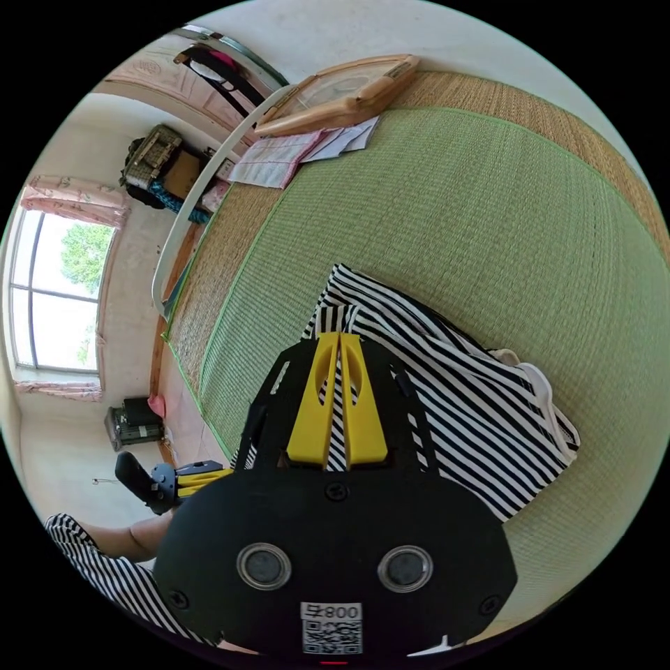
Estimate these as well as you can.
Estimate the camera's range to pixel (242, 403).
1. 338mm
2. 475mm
1
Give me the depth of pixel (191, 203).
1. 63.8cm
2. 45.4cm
2
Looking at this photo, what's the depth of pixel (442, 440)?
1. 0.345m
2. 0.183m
2
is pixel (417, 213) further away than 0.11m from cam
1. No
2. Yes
2
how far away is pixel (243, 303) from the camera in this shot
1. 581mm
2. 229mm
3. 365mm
3
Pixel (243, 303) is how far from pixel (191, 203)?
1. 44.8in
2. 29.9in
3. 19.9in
3
